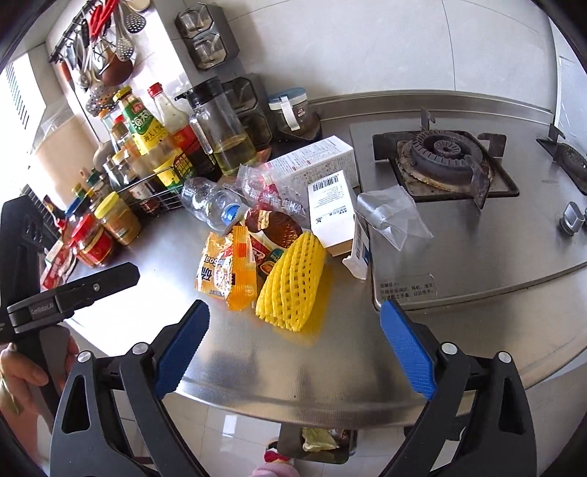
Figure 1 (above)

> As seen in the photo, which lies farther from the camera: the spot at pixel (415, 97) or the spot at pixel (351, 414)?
the spot at pixel (415, 97)
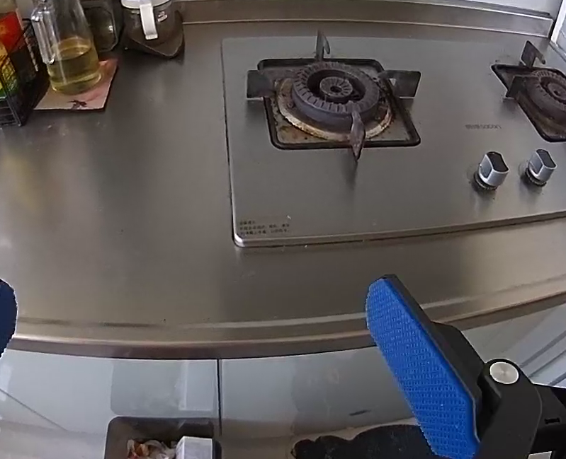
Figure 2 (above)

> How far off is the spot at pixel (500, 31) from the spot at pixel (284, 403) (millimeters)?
840 mm
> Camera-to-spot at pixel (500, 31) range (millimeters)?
789 mm
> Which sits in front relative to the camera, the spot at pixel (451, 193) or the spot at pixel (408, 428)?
the spot at pixel (451, 193)
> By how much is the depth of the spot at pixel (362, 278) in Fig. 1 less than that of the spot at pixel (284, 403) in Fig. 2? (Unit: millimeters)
482 mm
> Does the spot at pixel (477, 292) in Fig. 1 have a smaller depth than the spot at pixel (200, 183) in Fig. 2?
yes
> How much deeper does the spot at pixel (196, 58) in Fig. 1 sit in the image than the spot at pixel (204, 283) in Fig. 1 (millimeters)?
121 mm
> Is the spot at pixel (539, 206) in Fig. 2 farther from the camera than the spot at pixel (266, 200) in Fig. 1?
yes
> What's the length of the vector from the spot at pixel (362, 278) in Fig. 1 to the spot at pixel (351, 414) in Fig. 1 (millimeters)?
124 mm
